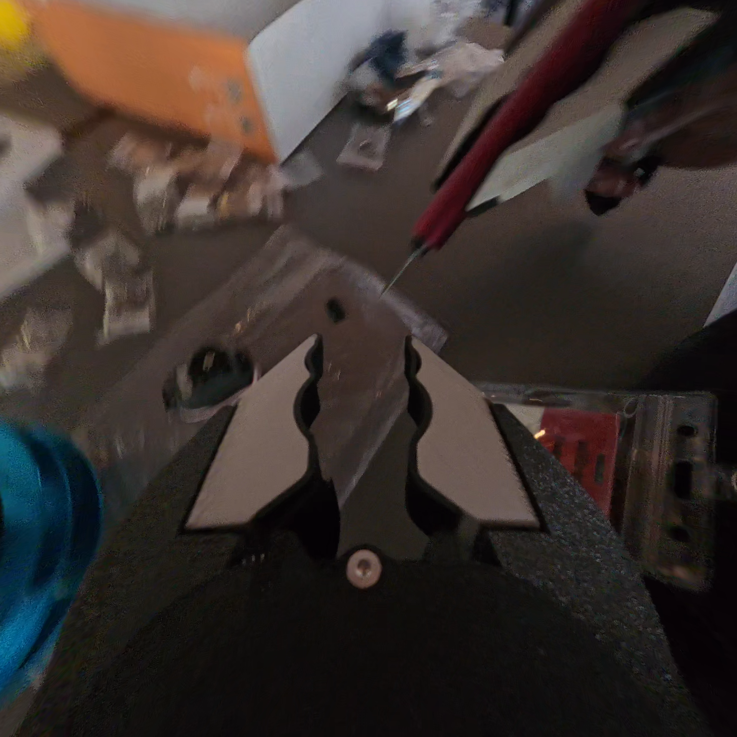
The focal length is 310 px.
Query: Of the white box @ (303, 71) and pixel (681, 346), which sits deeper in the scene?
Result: The white box @ (303, 71)
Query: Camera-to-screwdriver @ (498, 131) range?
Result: 14cm
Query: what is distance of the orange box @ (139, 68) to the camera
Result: 28cm
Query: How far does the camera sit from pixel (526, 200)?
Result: 27cm
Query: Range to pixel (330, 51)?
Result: 29cm
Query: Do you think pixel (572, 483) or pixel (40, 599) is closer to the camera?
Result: Pixel (572, 483)
